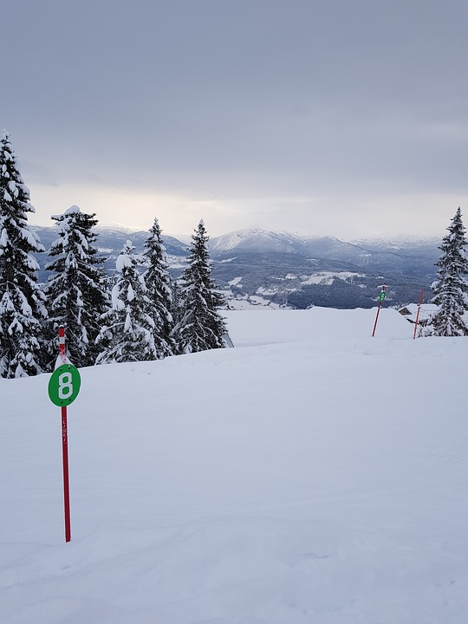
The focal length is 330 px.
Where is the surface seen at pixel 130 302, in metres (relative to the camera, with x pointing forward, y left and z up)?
(19.80, 6.14, 0.54)

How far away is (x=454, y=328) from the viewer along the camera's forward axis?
27.0 metres

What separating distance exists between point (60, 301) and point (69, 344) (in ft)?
8.41

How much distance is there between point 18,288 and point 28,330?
2.19 metres

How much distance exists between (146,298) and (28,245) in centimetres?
663

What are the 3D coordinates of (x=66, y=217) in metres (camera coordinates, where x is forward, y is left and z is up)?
(18.69, 9.39, 5.26)

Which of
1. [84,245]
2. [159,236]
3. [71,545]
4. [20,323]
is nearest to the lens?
[71,545]

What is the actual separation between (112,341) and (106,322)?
1.68 meters

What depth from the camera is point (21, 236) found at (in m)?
16.6

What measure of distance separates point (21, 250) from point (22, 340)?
4486mm

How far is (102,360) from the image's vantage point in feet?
64.9

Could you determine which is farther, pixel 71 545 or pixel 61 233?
pixel 61 233

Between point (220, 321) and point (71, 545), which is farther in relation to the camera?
point (220, 321)

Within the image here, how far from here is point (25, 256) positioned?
17.0 metres

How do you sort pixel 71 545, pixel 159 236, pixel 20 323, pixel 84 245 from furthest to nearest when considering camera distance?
1. pixel 159 236
2. pixel 84 245
3. pixel 20 323
4. pixel 71 545

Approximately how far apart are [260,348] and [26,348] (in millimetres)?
11586

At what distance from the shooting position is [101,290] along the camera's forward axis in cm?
2067

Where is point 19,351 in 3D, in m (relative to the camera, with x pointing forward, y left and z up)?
(16.56, 10.64, -1.96)

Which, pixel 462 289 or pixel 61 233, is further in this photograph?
pixel 462 289

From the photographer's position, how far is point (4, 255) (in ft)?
54.4

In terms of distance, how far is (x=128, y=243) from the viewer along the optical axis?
1842 centimetres

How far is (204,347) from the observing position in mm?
24453

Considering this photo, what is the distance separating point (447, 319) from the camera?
26938mm
